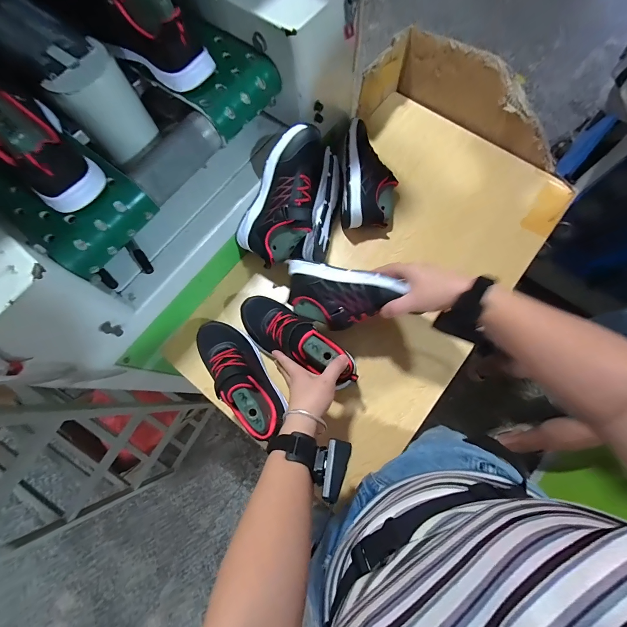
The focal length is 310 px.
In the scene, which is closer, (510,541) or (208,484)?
(510,541)

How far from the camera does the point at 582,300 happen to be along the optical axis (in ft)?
3.67

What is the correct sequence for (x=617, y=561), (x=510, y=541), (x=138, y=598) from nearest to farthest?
(x=617, y=561), (x=510, y=541), (x=138, y=598)

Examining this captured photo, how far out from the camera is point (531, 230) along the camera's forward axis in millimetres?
634

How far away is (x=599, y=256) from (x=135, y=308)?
1313mm

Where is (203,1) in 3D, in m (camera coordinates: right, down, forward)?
(-0.164, -0.465, 0.460)

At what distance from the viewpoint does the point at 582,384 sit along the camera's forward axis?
0.32 meters

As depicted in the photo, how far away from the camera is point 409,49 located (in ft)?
2.19

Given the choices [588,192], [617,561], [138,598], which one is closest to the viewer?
[617,561]

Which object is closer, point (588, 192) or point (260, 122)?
point (260, 122)

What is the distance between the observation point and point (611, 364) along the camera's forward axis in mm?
306

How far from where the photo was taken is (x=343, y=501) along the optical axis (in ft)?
1.67

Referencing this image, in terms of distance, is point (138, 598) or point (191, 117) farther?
point (138, 598)

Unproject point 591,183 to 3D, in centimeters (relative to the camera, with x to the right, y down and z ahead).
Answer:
(80.6, -37.8, 89.4)

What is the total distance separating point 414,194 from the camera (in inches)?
26.94

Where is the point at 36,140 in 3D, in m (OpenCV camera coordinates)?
(-0.298, -0.186, 0.332)

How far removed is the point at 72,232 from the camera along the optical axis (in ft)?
1.31

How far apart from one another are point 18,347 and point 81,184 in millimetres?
210

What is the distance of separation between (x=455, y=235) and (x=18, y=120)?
2.249 ft

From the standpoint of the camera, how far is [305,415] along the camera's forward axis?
0.41 meters

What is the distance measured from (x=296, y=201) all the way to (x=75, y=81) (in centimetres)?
32.7

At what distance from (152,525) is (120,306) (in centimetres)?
115.1

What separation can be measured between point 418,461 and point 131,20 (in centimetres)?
71.1
